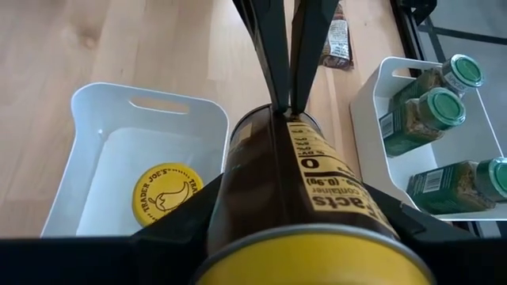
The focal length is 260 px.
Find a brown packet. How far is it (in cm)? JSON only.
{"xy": [337, 51], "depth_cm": 39.8}
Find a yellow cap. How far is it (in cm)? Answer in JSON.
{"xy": [168, 184], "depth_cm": 18.5}
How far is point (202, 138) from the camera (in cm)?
29.8
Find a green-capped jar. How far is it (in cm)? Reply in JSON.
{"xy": [414, 125], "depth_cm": 28.5}
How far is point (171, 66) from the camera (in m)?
0.352
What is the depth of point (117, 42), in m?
0.350
